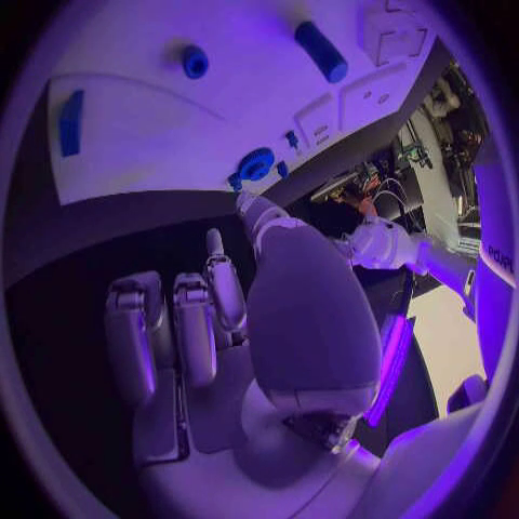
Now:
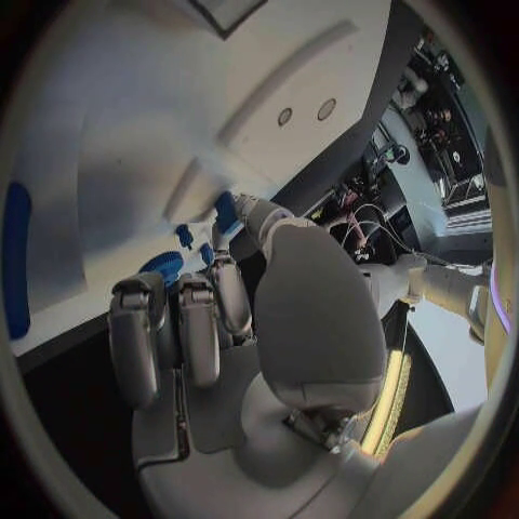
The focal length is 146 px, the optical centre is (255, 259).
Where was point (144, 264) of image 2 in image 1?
[254, 148]
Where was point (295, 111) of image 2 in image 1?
[370, 95]
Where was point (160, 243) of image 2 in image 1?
[275, 136]
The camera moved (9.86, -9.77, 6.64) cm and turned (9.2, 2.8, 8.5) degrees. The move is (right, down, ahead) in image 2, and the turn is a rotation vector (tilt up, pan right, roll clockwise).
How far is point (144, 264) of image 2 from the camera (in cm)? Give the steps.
In image 1: (254, 148)
Lens distortion: too large to triangulate
Depth ≈ 13.8 cm
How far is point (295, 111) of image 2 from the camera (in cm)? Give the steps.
In image 1: (370, 95)
Lens distortion: too large to triangulate
Depth ≈ 8.6 cm
